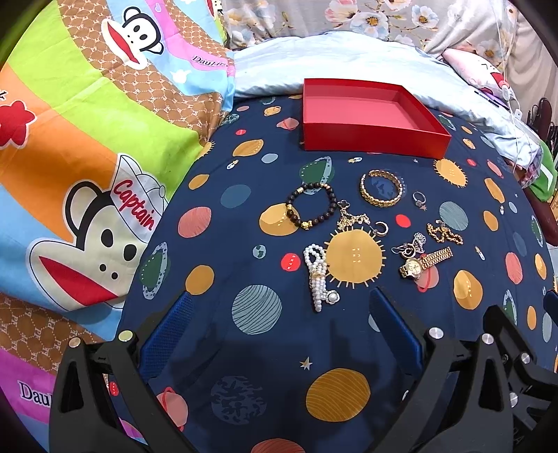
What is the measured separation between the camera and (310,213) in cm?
24.4

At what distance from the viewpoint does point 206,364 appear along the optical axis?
0.159 meters

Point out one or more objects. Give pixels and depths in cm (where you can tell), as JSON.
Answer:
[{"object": "ring", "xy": [418, 198]}, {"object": "gold watch", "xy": [423, 262], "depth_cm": 18.7}, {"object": "colourful monkey-print blanket", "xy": [87, 156]}, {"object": "gold bangle", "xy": [380, 188]}, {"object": "gold chain", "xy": [444, 233]}, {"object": "pearl bracelet", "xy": [318, 275]}]

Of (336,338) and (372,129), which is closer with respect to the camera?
(336,338)

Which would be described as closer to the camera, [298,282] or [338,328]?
[338,328]

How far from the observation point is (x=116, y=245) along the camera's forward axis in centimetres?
21.6

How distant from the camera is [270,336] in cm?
17.2

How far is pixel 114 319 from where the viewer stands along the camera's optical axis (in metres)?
0.196

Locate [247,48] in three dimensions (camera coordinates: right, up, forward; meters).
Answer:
(-0.145, 0.825, 0.732)

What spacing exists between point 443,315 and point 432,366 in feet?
0.535

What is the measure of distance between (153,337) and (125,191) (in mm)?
236

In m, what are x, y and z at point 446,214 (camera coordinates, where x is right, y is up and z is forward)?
(0.220, 0.016, 0.218)

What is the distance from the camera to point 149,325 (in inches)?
2.88

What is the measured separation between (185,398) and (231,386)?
0.051 metres

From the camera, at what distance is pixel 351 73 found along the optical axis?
0.451 metres

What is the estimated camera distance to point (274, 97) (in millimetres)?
460

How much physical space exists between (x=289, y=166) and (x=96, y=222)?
273 millimetres
